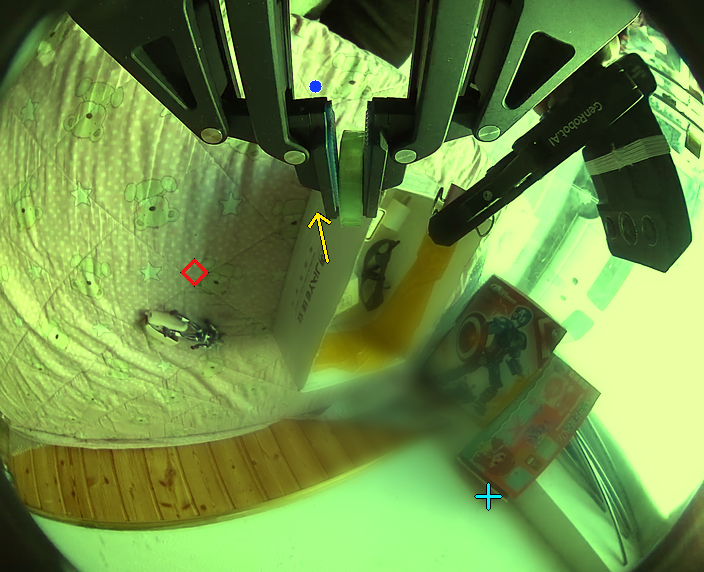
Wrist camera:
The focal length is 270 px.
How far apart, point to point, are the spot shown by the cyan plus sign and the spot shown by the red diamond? 110.0 cm
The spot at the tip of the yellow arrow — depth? 29.7 cm
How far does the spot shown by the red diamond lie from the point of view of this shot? 29.0 cm
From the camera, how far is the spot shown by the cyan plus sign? 65.4 cm
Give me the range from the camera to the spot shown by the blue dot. 22.7 cm
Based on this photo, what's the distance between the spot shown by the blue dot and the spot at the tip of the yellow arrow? 14.5 cm
